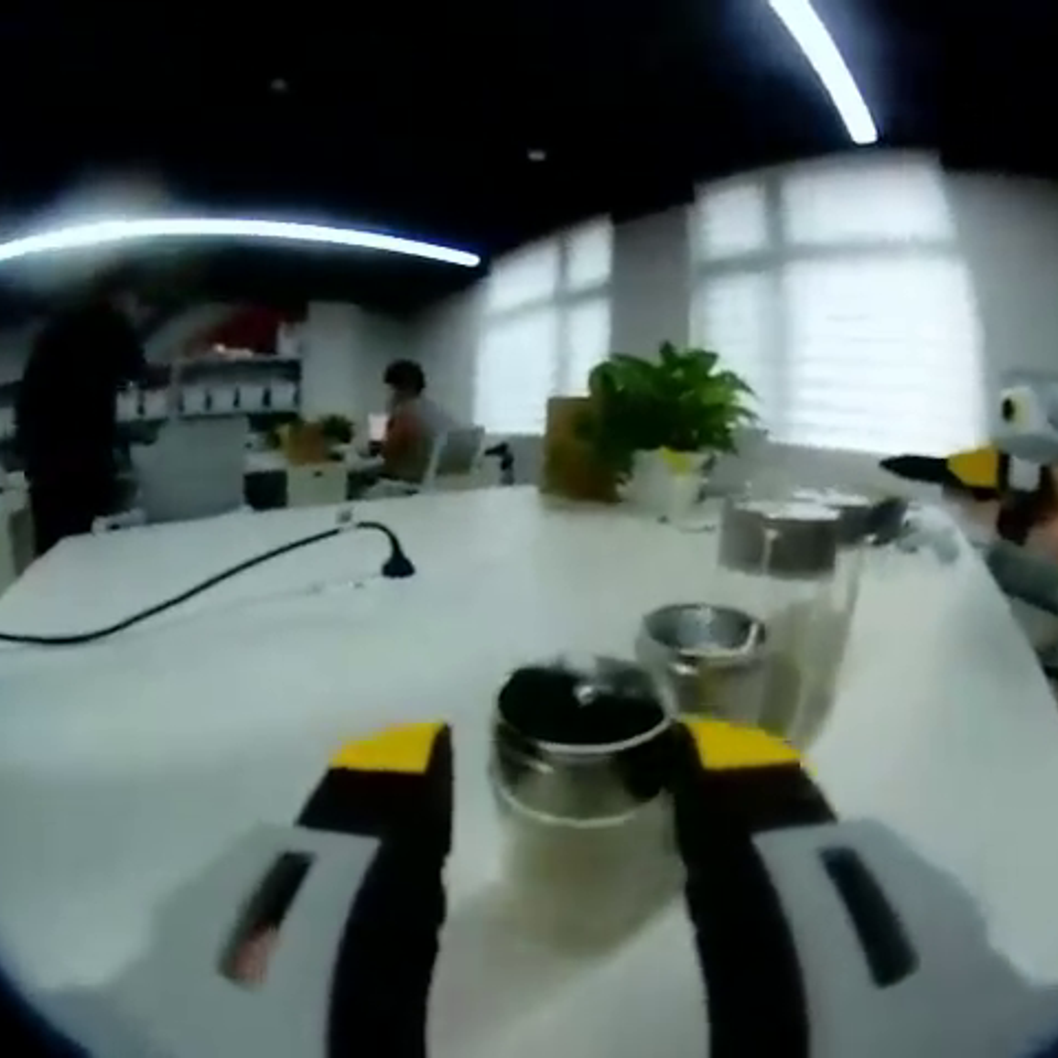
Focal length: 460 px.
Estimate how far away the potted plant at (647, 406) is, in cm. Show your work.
True span ~ 31.3 cm
Edges: (597, 367), (710, 455)
Apparent span = sqrt((710 - 597)**2 + (455 - 367)**2) = 143 px
Depth = focal length * true span / apparent span = 460 * 31.3 / 143 = 100.7 cm
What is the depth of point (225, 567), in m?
0.447
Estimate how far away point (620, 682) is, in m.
0.108
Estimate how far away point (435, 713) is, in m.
0.229
